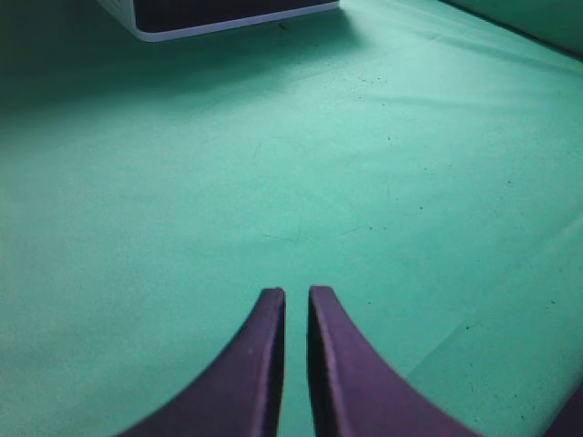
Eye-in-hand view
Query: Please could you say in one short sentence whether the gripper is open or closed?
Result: The gripper is slightly open, with a narrow gap between its two fingertips.
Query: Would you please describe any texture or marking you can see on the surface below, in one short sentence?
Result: The green surface has faint creases or wrinkles in it.
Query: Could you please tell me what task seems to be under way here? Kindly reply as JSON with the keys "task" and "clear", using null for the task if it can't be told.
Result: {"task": null, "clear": false}
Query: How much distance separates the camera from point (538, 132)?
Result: That's 52.4 centimeters.
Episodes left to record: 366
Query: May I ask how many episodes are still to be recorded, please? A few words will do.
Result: 366 episodes
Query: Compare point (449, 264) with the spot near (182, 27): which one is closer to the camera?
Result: Point (449, 264), I think.
